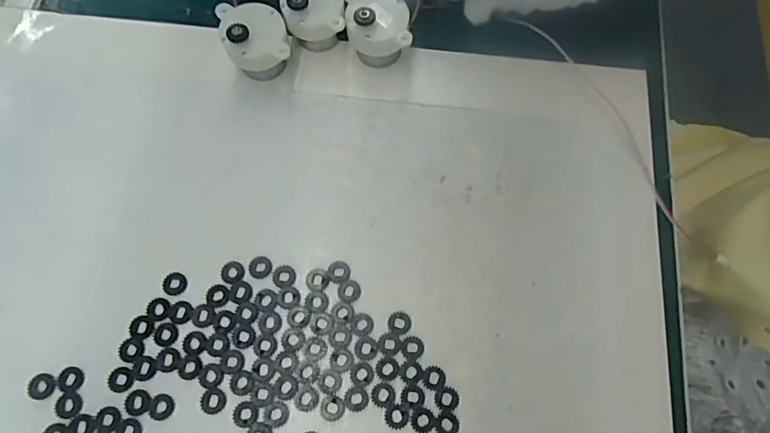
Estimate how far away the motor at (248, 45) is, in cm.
25.7
